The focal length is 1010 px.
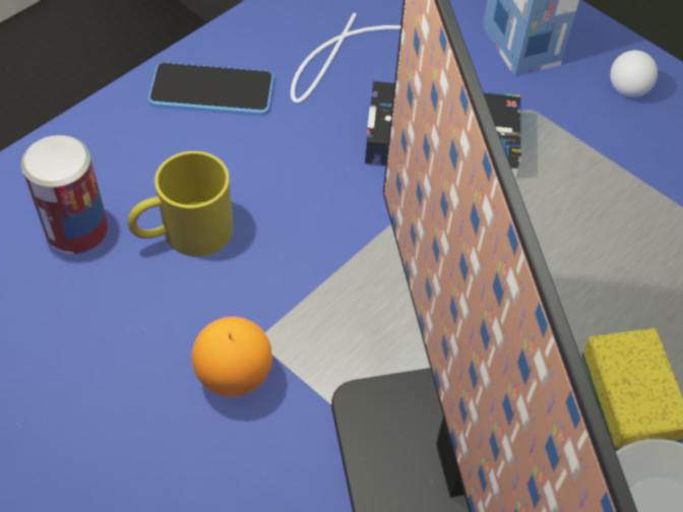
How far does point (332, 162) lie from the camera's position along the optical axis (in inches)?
46.18

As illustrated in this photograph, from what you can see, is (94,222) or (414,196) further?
(94,222)

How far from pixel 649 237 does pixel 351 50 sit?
17.38 inches

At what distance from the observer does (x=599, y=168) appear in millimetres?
1179

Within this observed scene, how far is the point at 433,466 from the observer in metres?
0.946

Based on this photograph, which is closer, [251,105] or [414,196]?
[414,196]

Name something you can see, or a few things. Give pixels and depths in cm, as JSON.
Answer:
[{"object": "phone", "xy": [211, 88], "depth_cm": 122.2}, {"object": "can", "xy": [65, 193], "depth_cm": 100.0}, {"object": "ball", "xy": [633, 73], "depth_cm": 120.8}]

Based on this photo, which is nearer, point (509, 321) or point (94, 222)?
point (509, 321)

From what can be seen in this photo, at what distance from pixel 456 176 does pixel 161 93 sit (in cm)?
60.0

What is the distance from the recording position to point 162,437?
0.968m

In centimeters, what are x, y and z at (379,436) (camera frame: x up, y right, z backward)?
(-17.2, 3.6, -96.2)

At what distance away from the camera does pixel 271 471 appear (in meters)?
0.951

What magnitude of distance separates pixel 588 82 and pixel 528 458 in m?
0.747

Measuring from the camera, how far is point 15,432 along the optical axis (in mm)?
967

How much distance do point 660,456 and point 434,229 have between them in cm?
35.0

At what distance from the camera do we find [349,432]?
963mm

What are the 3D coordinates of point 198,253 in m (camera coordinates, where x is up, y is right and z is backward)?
(0.003, -0.152, -1.084)

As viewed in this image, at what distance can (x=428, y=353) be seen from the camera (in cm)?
88.8
